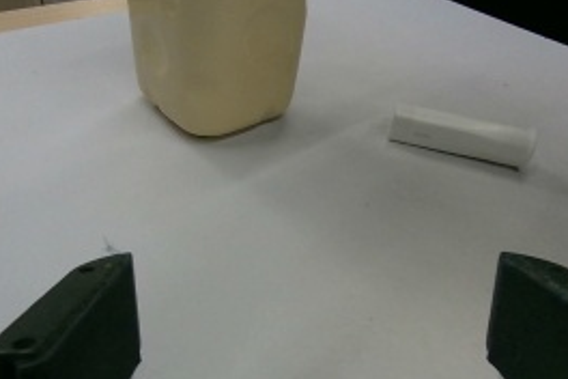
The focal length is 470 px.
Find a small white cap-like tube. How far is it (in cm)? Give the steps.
Position in the image: (465, 136)
Opposite edges: (393, 123), (532, 152)
Span in the image = √((532 − 393)² + (152 − 123)²) = 142 px
True span ≈ 8.8 cm
Distance = focal length × true span ÷ span in the image = 470 × 8.8 ÷ 142 = 29.1 cm
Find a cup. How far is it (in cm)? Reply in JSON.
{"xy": [218, 52], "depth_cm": 24.0}
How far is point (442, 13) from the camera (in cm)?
51.7
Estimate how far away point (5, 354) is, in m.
0.063
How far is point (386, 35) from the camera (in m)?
0.453
